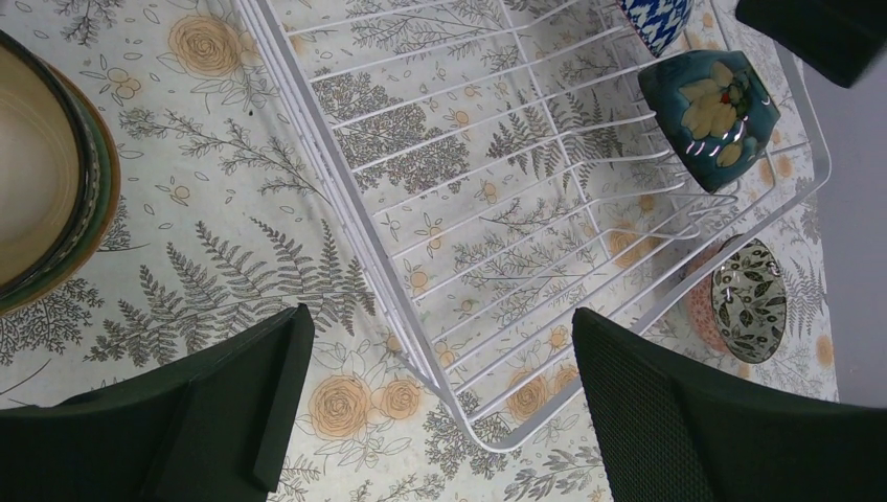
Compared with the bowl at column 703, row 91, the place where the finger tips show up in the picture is lower.
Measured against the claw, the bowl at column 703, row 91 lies right.
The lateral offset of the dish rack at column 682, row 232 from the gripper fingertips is 24.2 cm to the right.
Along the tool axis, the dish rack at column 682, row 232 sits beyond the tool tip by 22.8 cm.
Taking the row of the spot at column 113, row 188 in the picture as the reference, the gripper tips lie below it.
